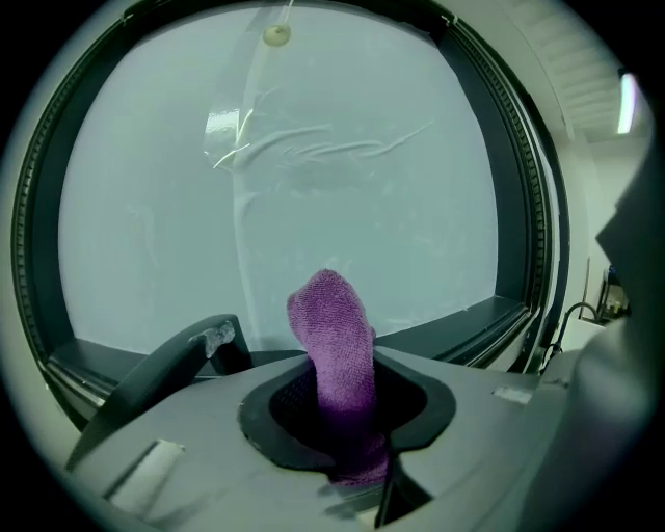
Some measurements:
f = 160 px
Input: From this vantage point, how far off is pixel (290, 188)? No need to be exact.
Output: 12 cm.
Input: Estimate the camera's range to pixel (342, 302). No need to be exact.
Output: 9 cm.
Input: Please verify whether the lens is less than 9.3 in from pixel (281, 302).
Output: Yes.
